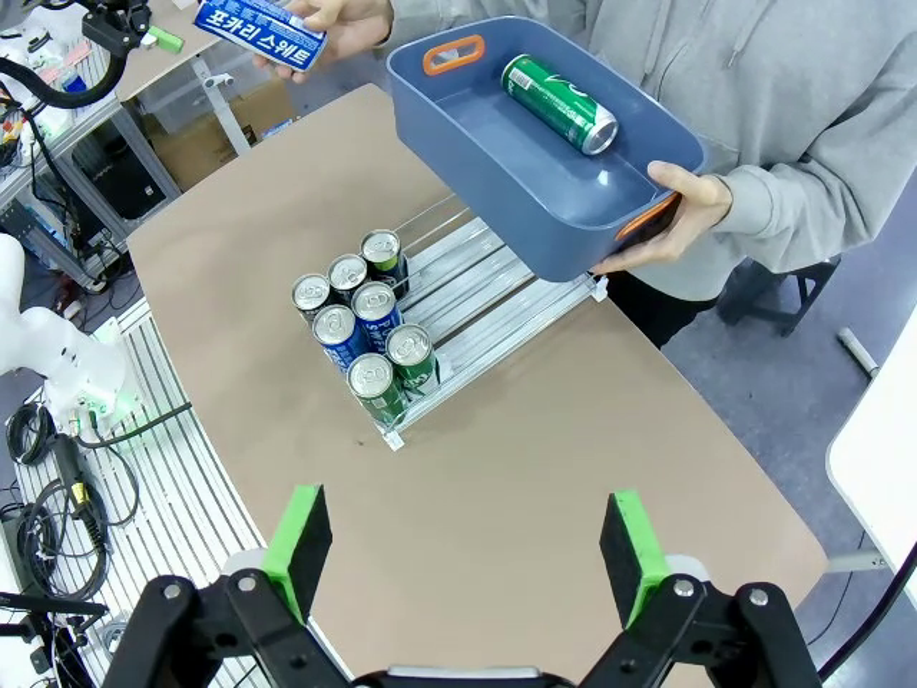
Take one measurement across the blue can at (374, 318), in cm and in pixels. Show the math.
Real span ≈ 4.5 cm
Opposite edges: (362, 324), (397, 308)
Apparent span = sqrt((397 - 362)^2 + (324 - 308)^2) = 38 px
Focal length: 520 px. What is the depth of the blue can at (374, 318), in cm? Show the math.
Distance from the camera = focal length * real span / apparent span = 520 * 4.5 / 38 = 61.6 cm
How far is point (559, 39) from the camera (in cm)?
47.4
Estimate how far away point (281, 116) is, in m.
1.900
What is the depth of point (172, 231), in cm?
84.7
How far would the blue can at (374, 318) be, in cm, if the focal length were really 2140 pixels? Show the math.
Distance from the camera = focal length * real span / apparent span = 2140 * 4.5 / 38 = 253.4 cm
